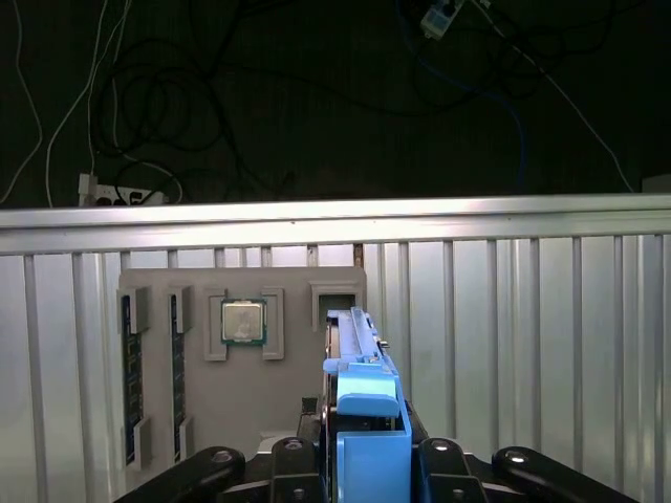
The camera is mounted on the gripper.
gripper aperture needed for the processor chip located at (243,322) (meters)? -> 0.036 meters
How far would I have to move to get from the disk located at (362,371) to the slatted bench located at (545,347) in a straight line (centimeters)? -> Around 30.7 centimeters, point to point.
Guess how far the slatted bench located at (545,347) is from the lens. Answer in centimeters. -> Around 37.8 centimeters.
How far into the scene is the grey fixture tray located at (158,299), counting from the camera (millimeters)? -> It's about 343 millimeters away.
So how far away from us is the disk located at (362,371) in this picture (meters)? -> The disk located at (362,371) sits about 0.136 meters away.
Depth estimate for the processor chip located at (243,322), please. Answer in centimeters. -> I'd estimate 34.0 centimeters.
